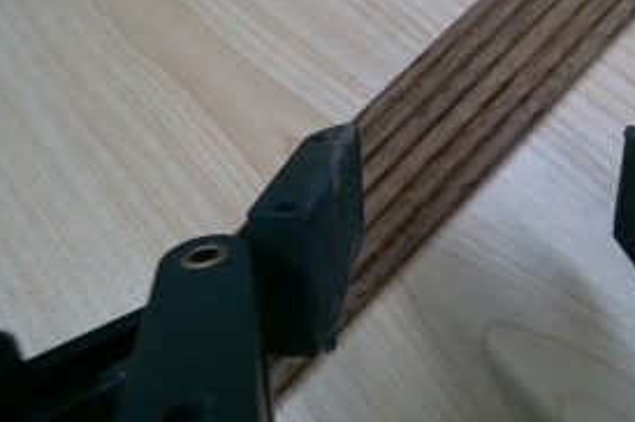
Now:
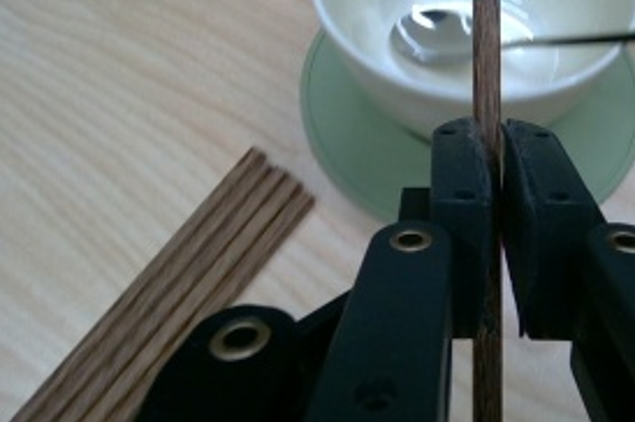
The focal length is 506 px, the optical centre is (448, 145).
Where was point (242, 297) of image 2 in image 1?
[562, 73]
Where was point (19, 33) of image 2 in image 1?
out of view
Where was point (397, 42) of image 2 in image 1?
out of view
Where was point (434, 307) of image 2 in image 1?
on the gripper
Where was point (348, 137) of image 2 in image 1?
out of view
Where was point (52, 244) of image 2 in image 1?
[333, 7]
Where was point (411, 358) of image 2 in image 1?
on the gripper
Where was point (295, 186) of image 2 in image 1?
out of view
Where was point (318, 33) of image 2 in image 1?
out of view
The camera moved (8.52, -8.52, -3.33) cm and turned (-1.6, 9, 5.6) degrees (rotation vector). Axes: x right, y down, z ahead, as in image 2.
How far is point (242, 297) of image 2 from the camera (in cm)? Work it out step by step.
Match in image 1: (562, 73)
Lens distortion: small
Without the rotation = (562, 73) rotated by (1.6, -9, -5.6) degrees = (473, 53)
Parallax in y = 53 − 297 = -244 px
Pixels from centre = 53 − 145 = -92 px
Depth = (focal length × move down − pixels from centre × move ahead) ÷ parallax = (506 × (-8.52) − (-92) × (-3.33)) ÷ (-244) = (-4311.12 − 306.36) ÷ (-244) = -4617.48 ÷ (-244) = 18.9 cm
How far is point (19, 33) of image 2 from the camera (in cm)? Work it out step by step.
Match in image 1: out of view, so can't triangulate
Depth ≈ 24.8 cm
